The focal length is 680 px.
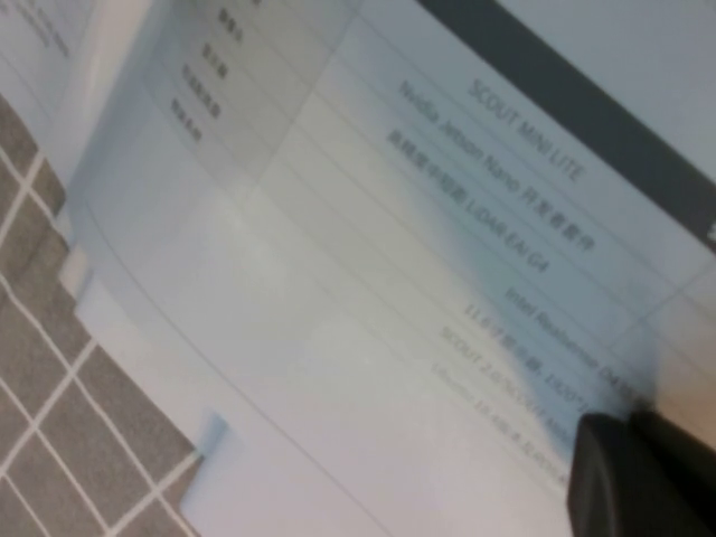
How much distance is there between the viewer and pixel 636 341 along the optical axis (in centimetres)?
12.5

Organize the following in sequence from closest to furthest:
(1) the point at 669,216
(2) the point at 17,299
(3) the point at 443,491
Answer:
(1) the point at 669,216
(3) the point at 443,491
(2) the point at 17,299

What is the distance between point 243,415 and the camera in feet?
0.604

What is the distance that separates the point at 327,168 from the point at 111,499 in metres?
0.159

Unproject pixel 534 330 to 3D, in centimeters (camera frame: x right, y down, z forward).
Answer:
(3.5, 0.9, 13.4)

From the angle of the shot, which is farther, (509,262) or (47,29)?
(47,29)

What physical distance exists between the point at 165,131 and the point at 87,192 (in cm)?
3.9

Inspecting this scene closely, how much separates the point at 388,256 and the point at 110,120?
8.7 cm

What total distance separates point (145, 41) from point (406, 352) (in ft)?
0.317

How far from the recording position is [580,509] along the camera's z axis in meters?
0.112

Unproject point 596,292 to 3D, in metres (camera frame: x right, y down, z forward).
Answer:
(0.044, 0.002, 0.126)

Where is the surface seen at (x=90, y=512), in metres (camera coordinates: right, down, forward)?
(-0.097, 0.084, 0.249)

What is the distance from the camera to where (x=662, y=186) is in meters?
0.115

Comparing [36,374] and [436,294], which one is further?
[36,374]

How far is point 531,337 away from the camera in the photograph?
135 mm

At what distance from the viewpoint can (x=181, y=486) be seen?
0.219 meters

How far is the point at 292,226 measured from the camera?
0.507 ft

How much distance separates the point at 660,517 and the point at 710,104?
6.4cm

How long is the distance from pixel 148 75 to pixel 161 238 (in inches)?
1.59

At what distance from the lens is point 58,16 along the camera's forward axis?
0.178m

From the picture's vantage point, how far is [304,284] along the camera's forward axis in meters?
0.158

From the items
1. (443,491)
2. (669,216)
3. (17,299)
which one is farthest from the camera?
(17,299)
